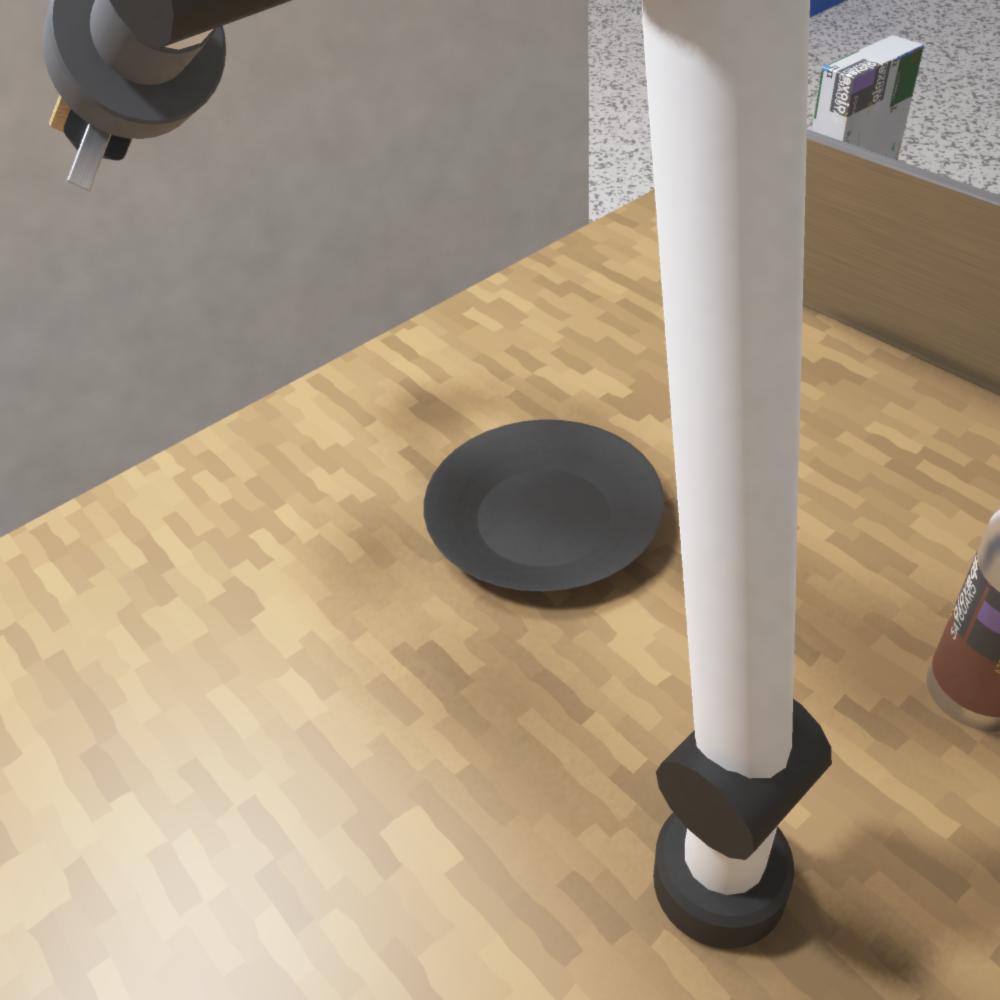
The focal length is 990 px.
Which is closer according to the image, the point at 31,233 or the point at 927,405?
the point at 927,405

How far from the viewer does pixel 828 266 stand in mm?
822

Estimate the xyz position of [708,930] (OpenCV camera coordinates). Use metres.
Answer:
(0.104, 0.214, 0.493)

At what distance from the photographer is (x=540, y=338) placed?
0.89m

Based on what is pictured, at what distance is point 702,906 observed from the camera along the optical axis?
0.49 meters

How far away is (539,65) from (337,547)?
31.45 inches

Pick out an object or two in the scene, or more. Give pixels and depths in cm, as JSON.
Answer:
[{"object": "plate", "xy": [543, 505], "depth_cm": 73.4}]

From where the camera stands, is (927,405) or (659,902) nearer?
(659,902)

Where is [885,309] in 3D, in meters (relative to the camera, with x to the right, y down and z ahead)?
(0.316, -0.156, 0.812)

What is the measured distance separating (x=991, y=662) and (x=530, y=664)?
0.27 m

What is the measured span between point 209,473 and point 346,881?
366 millimetres

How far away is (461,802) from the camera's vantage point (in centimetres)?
57.4

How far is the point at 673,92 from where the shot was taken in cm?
24.8

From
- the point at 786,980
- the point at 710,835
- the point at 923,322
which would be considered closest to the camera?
the point at 710,835

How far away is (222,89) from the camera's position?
3.241ft

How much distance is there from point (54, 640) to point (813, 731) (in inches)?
19.96

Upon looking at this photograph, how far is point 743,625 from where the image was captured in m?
0.36

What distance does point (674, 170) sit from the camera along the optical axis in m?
0.26
